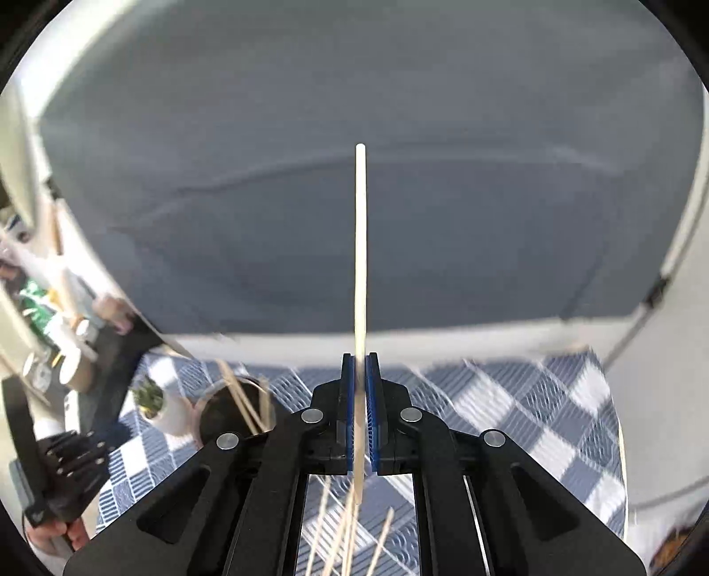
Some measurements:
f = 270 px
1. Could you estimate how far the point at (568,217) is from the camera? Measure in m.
Maybe 0.247 m.
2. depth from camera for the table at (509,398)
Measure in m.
I'd estimate 0.349 m.
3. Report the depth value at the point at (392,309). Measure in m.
Roughly 0.402 m from the viewpoint.
